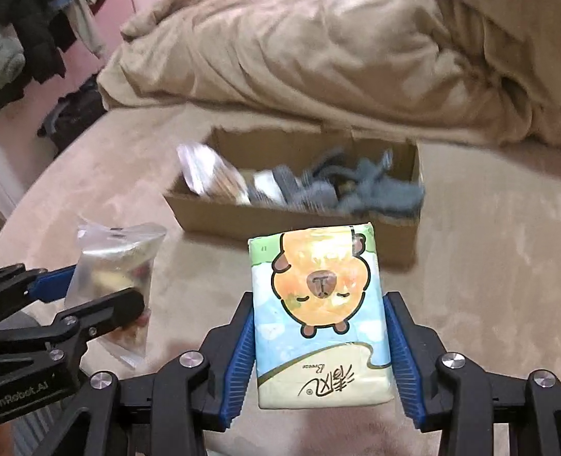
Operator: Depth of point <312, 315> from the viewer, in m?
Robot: It's roughly 0.100 m from the lens.
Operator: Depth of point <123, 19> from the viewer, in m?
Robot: It's roughly 1.498 m from the lens.
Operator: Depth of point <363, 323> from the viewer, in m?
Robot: It's roughly 0.096 m from the lens.
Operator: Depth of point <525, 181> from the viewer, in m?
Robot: It's roughly 0.336 m from the lens.
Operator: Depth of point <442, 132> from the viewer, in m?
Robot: It's roughly 0.417 m from the lens.
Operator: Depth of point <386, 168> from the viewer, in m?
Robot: It's roughly 0.285 m from the lens.
